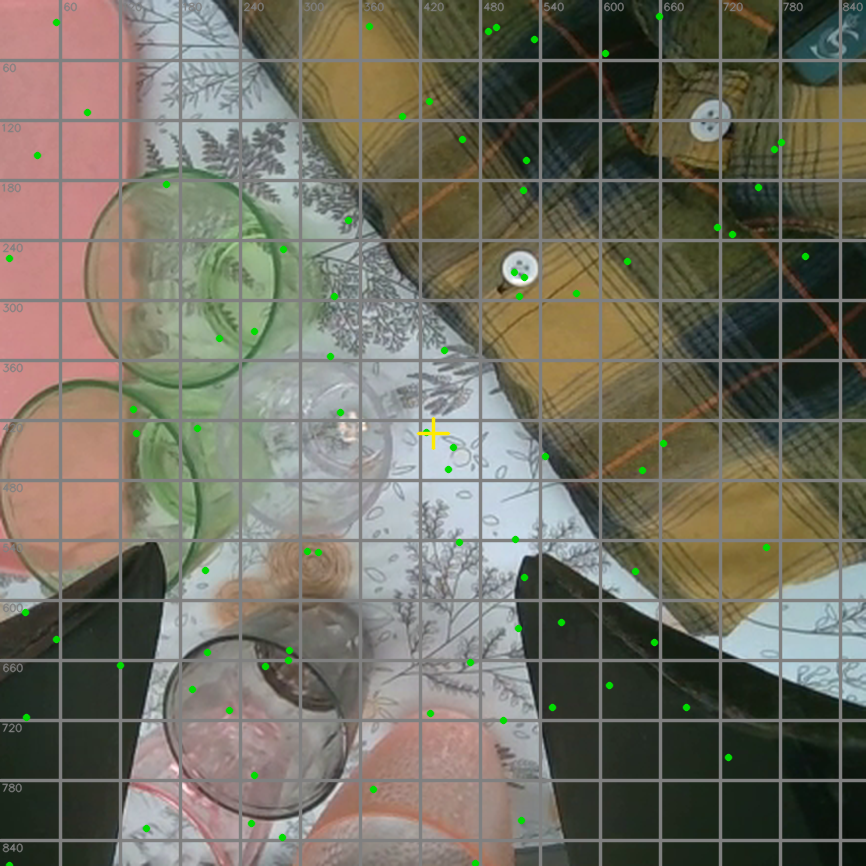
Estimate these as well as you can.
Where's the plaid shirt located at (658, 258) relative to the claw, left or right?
right
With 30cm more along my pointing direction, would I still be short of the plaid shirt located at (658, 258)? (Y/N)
N
